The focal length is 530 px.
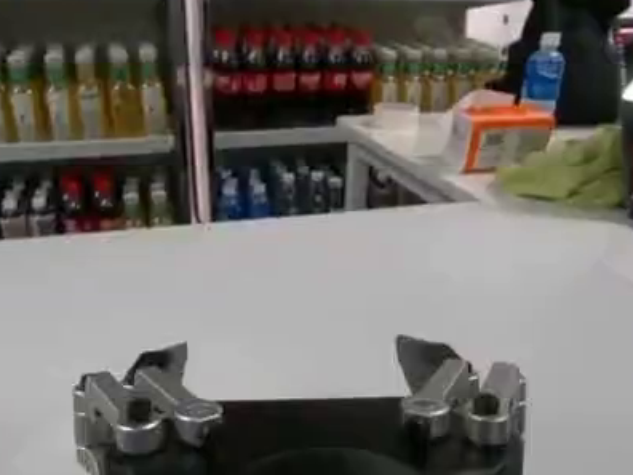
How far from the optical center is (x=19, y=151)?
46.16 inches

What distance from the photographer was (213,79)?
1285mm

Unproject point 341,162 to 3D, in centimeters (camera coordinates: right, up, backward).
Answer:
(6.9, 22.1, -157.2)

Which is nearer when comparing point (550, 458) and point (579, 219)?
point (550, 458)

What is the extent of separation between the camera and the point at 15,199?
1260 mm

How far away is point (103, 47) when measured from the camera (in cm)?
127.5

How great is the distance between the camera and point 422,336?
42.9cm

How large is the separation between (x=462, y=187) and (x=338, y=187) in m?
0.71

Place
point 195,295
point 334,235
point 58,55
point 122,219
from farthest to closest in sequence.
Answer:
point 122,219 → point 58,55 → point 334,235 → point 195,295

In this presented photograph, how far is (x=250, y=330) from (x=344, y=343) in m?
0.07

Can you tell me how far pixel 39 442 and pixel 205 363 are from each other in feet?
0.39

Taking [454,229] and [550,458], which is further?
[454,229]

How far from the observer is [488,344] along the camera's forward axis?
0.42m

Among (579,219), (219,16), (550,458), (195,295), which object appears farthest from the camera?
(219,16)

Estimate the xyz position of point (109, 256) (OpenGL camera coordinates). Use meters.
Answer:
(-0.212, -0.020, -0.527)

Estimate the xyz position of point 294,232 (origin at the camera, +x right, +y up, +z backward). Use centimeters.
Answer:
(-2.6, 0.5, -60.6)

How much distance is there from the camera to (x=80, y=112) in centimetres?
121.5

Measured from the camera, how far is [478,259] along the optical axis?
0.57 metres

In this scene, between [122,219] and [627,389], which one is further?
[122,219]

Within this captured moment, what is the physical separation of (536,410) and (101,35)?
1.50 metres

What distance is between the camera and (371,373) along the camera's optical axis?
382 mm

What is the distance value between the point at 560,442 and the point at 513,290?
0.20 meters

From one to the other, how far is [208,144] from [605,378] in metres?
1.00
